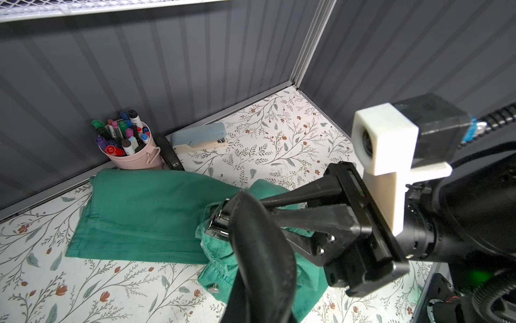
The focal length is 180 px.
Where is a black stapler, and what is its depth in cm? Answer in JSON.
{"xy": [172, 159], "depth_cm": 45.4}
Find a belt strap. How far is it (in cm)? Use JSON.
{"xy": [235, 308], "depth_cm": 6.3}
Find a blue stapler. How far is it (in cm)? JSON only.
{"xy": [200, 137], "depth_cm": 48.8}
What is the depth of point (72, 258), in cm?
35.1
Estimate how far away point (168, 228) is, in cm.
40.2
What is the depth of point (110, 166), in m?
0.458
